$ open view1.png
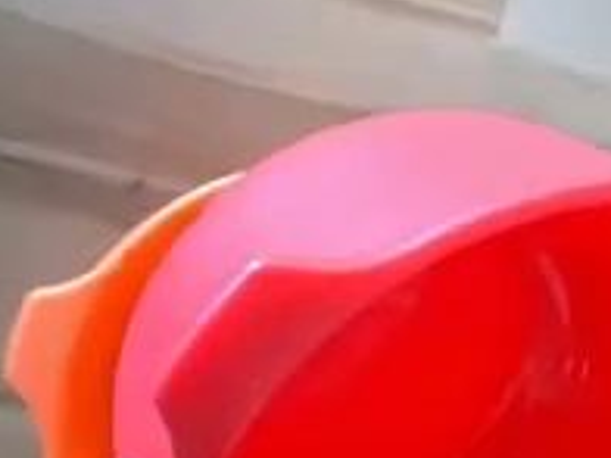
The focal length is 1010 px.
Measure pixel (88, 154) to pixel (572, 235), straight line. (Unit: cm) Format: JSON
{"answer_cm": 10.3}
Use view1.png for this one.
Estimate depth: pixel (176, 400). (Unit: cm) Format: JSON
{"answer_cm": 9.7}
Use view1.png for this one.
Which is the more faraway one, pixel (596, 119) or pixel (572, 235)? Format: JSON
{"answer": "pixel (596, 119)"}
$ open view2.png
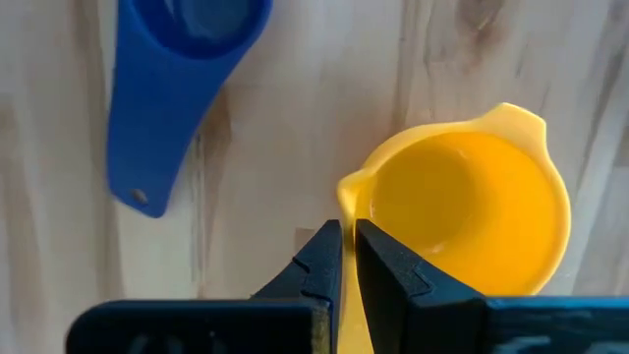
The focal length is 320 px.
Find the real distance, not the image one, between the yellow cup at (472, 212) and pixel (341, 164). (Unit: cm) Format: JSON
{"answer_cm": 5.8}
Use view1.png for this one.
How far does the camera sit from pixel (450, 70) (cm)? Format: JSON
{"answer_cm": 22.5}
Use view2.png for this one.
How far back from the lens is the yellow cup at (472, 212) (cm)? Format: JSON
{"answer_cm": 13.0}
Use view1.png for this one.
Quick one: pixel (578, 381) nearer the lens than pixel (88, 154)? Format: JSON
{"answer": true}
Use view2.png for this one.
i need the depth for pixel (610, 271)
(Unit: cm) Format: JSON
{"answer_cm": 14.5}
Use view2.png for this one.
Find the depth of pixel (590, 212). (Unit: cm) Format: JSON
{"answer_cm": 13.9}
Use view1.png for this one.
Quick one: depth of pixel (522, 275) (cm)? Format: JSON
{"answer_cm": 14.9}
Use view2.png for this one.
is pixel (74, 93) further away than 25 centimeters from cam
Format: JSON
{"answer": false}
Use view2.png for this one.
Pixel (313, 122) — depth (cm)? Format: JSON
{"answer_cm": 13.7}
